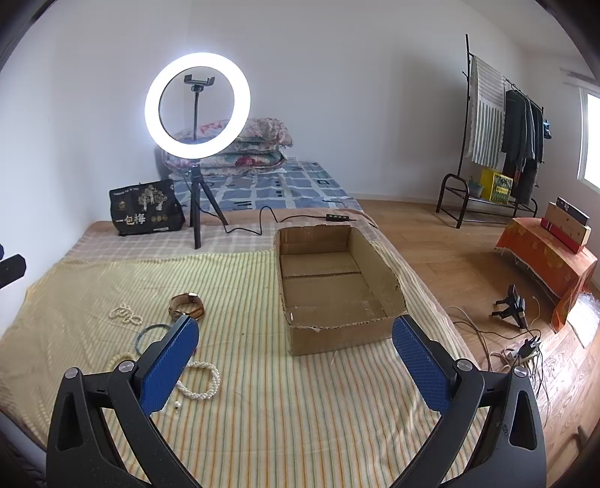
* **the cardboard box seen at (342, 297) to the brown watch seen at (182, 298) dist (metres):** 0.27
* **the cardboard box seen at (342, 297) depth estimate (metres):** 0.38
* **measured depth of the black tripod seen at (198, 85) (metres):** 0.37
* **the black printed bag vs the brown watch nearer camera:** brown watch
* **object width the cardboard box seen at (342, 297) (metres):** 0.19
